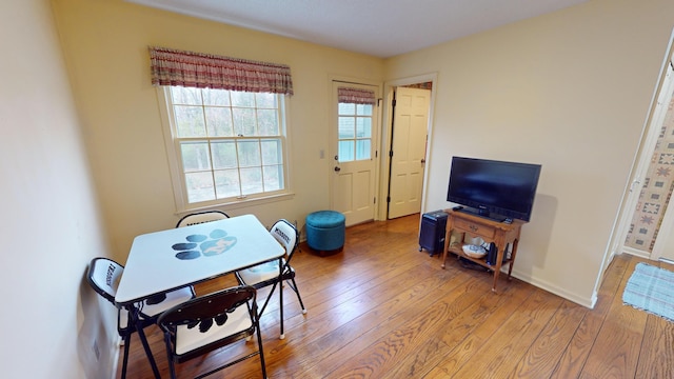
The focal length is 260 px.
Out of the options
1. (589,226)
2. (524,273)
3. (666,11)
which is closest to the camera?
(666,11)

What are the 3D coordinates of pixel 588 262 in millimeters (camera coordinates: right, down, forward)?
(2106, 614, 2180)

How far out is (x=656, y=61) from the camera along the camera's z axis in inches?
68.7

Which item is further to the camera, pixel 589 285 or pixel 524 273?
pixel 524 273

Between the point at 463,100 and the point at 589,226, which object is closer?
the point at 589,226

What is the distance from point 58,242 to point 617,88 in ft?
11.7

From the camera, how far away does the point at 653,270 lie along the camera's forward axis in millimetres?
2744

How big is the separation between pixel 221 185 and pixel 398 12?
7.57 ft

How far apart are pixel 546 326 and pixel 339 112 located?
2.96m

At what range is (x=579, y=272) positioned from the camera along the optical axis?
2.23 metres

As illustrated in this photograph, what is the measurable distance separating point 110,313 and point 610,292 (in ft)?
13.6

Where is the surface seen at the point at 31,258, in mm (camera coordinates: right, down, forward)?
(-1158, 261, 984)

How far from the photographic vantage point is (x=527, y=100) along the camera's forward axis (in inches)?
92.7

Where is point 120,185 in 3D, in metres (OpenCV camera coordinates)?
(-1.85, -0.03, 2.22)

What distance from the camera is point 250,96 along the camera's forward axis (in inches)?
108

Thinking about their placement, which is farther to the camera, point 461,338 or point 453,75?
point 453,75

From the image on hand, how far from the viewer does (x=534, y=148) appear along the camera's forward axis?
2.36 metres

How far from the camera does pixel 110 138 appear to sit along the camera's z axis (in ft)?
6.96

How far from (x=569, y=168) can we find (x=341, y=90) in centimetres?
246

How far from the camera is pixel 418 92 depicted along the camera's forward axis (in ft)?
13.1

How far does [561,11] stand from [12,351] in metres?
3.58

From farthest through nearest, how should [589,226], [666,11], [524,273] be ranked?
[524,273]
[589,226]
[666,11]

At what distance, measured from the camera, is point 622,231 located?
2953 mm
